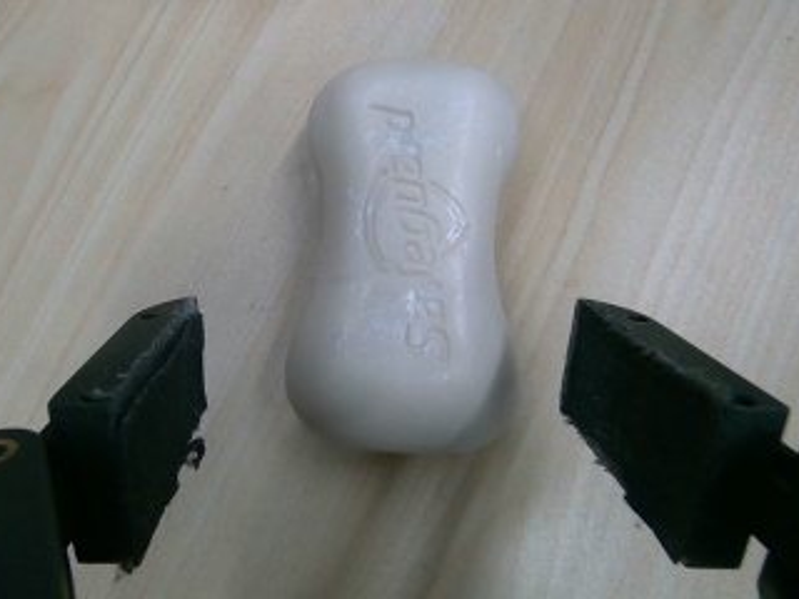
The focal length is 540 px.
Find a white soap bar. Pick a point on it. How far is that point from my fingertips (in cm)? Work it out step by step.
Where the fingertips would meet: pixel (383, 335), depth ~ 11.4 cm
White soap bar: pixel (405, 250), depth ~ 11.4 cm
Forward = object depth - fingertip depth = 11.4 - 11.4 = 0.0 cm
Right of the fingertips ~ 0.5 cm
Down from the fingertips ~ -1.8 cm
Straight-line distance = sqrt(forward**2 + right**2 + down**2) = sqrt(0.0**2 + 0.5**2 + (-1.8)**2) = 1.9 cm
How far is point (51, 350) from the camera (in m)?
0.151
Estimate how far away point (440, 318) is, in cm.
11.1
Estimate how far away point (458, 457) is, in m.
0.135
